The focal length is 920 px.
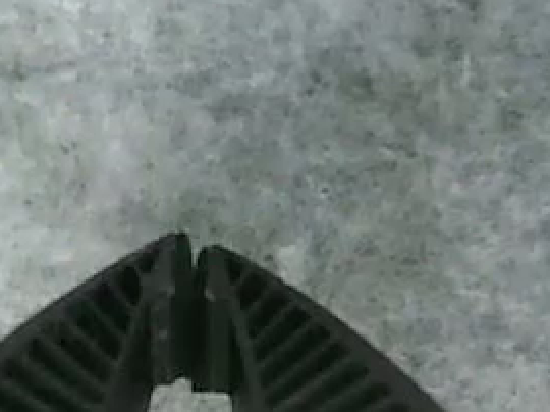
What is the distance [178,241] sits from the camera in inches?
4.95

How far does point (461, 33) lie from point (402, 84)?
10 millimetres

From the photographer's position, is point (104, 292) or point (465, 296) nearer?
point (104, 292)

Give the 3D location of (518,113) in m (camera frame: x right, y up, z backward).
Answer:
(0.033, 0.013, -0.128)

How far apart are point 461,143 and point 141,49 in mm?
46

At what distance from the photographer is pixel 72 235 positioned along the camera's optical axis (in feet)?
0.421

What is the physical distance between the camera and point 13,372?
10.0 cm

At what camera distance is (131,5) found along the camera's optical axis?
0.120m

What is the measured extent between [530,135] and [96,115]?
60 millimetres

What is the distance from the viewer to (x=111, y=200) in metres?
0.127

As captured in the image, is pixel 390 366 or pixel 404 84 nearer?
pixel 390 366

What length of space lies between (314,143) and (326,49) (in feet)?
0.043

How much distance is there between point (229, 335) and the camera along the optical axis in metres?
0.113

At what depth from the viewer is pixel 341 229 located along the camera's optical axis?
131 mm

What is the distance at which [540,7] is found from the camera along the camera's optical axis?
0.408 feet

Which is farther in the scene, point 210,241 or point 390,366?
point 210,241

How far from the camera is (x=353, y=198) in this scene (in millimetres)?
130

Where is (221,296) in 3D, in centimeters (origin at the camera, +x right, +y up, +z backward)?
(-0.7, -1.1, -11.5)

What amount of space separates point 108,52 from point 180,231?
2.7 centimetres

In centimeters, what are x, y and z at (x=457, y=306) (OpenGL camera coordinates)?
(2.6, -1.4, -13.6)

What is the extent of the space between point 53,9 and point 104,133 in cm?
1.8
